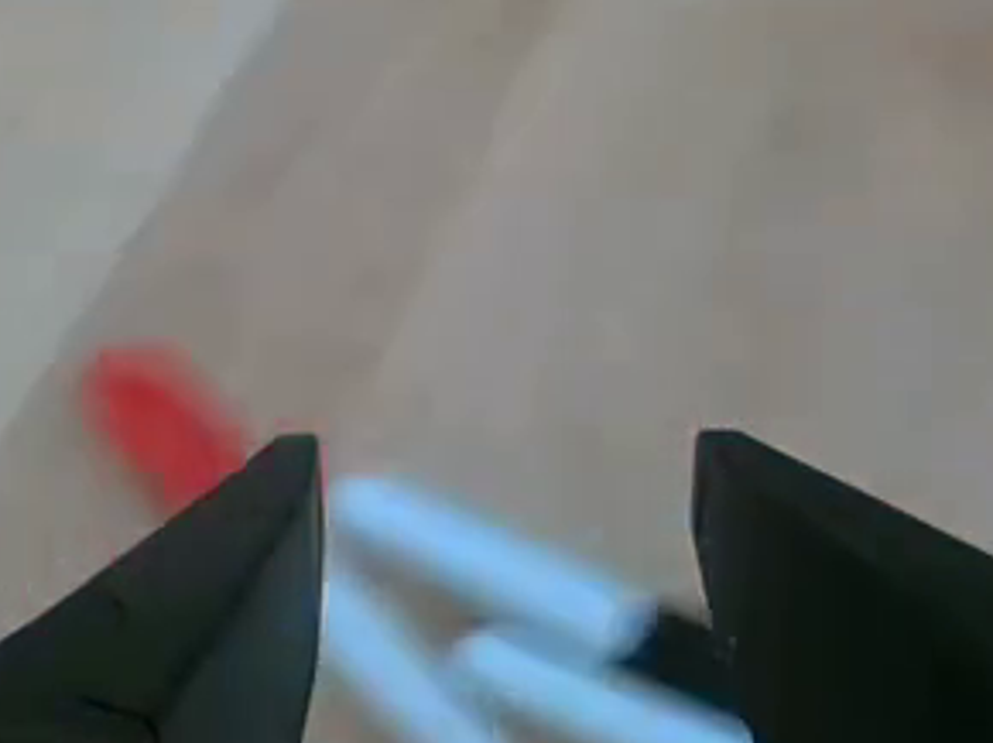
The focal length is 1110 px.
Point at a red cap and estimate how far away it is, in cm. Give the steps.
Location: (162, 422)
Edge pixels: (120, 453), (200, 384)
Size in pixels = sqrt((200 - 120)^2 + (453 - 384)^2) = 106 px
Physical size ≈ 1.8 cm
Depth = focal length * physical size / size in pixels = 1110 * 1.8 / 106 = 18.8 cm
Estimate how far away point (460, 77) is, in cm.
22.2
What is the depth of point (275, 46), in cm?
21.8
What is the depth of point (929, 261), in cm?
22.3
